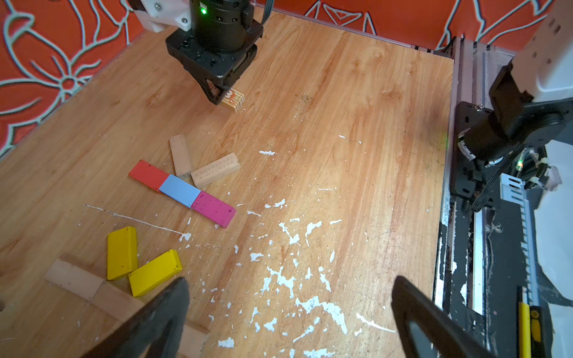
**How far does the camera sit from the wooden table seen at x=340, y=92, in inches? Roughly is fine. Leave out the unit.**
16

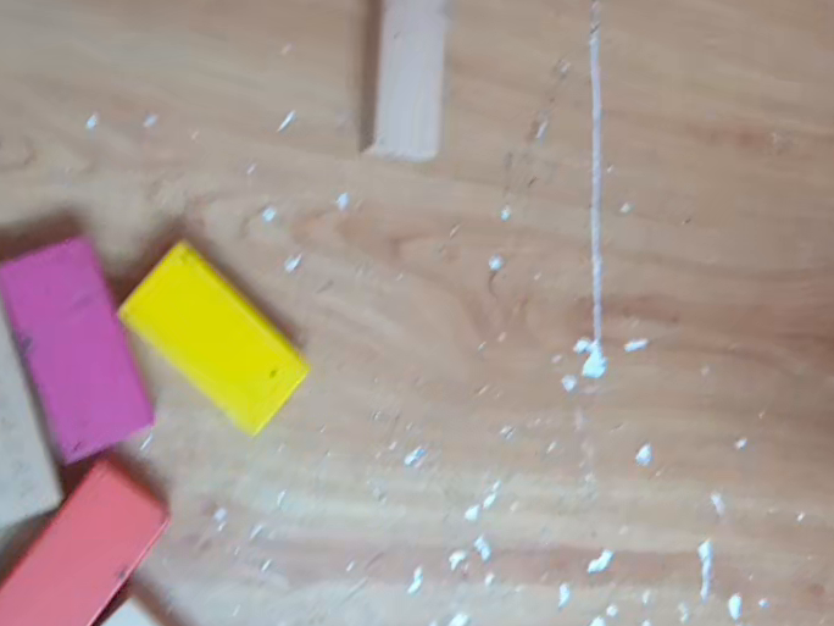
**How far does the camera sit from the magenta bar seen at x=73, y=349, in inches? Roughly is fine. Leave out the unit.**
10

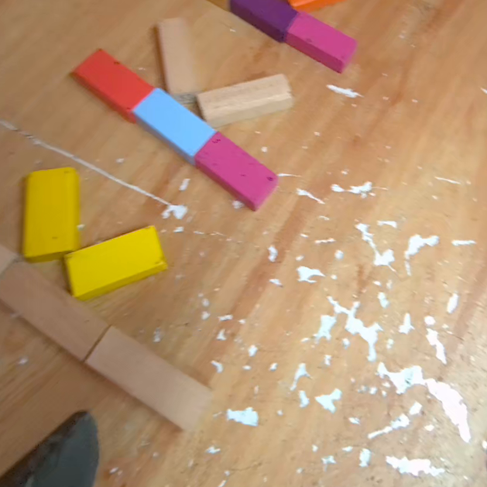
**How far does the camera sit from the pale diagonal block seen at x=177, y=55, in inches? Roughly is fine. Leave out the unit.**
13

